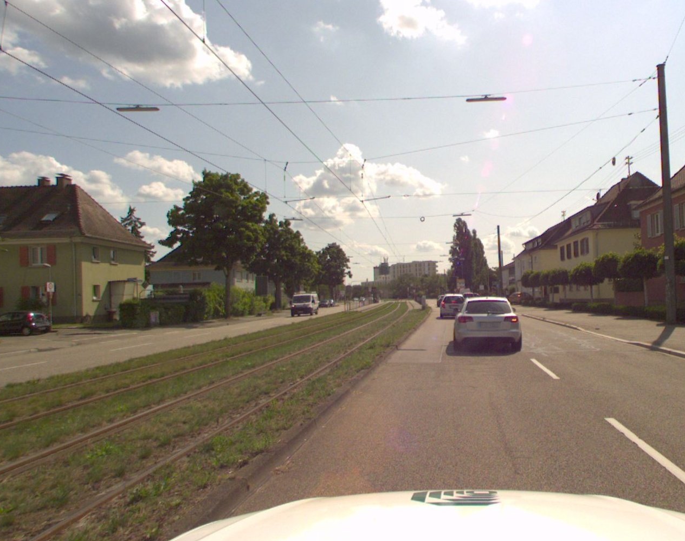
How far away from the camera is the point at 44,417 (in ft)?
25.9

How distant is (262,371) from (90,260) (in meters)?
35.5

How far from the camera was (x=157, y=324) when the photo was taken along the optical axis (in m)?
39.8

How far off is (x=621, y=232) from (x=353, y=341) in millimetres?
33579

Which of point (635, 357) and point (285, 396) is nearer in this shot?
point (285, 396)

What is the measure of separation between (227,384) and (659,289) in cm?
2823

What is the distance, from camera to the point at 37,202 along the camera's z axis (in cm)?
4551

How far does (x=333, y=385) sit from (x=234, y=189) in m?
37.0

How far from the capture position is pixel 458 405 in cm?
705

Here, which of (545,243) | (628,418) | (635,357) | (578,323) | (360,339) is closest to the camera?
(628,418)

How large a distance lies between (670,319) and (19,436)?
22.2 meters

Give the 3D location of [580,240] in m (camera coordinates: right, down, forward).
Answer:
(21.99, -2.82, 45.07)

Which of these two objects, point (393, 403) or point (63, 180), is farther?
point (63, 180)

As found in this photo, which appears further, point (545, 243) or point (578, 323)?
point (545, 243)

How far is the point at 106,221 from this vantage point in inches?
1844

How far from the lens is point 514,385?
8174 millimetres

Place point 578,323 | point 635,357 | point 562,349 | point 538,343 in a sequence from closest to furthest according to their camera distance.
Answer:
point 635,357, point 562,349, point 538,343, point 578,323

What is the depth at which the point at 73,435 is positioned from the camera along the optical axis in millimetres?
6817

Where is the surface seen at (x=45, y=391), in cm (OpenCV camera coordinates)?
(-524, 221, 1086)

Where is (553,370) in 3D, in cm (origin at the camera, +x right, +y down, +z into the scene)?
(417, 193, 964)

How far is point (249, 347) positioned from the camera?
17.6 meters

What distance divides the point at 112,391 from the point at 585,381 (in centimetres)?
832

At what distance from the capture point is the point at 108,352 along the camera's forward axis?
20.4 m
